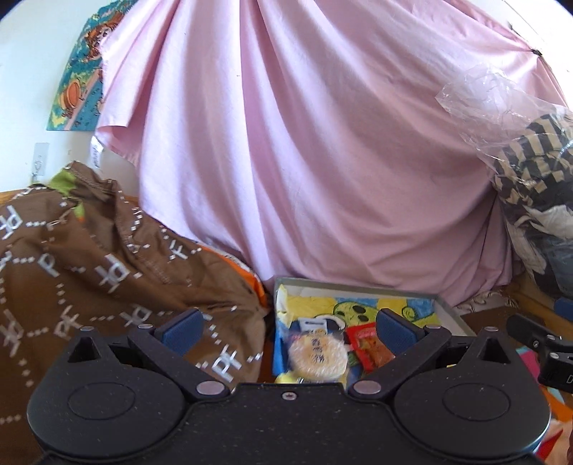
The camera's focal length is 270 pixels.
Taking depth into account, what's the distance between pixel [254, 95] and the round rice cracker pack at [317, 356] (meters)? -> Somewhere around 0.418 meters.
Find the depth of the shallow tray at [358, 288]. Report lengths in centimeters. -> 48.0 centimeters or so.
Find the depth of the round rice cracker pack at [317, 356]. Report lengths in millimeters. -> Maybe 298 millimeters.
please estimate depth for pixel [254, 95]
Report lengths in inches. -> The depth is 16.1 inches.
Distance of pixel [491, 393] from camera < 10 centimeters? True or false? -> true
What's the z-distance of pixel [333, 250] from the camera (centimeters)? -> It's about 45.8 centimeters away.
